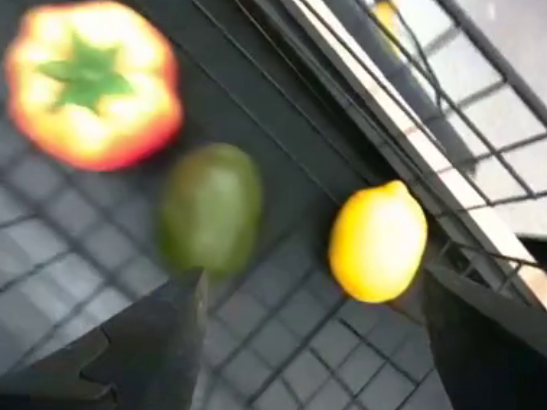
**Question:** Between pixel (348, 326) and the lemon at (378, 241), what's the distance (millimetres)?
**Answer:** Approximately 74 mm.

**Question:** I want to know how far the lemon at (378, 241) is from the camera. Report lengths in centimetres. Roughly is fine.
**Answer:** Maybe 26 cm.

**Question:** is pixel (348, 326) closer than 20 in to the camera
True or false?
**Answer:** true

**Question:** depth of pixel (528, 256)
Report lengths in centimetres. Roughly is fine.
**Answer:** Its depth is about 32 cm.

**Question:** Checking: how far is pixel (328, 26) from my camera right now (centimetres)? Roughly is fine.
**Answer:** Looks like 29 cm.

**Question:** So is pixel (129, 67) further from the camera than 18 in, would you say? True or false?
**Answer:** false

